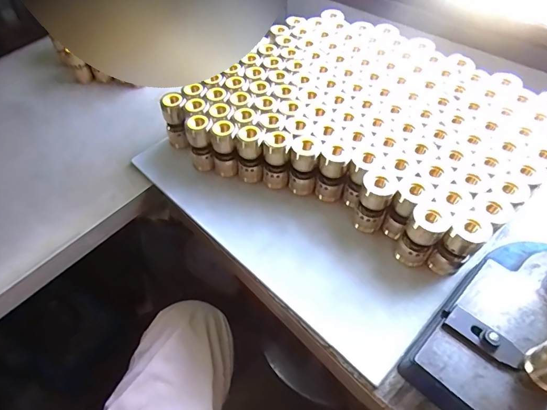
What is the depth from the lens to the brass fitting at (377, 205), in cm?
52.4
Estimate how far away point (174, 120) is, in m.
0.62
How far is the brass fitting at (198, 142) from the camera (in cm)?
60.8
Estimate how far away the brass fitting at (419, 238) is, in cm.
48.7
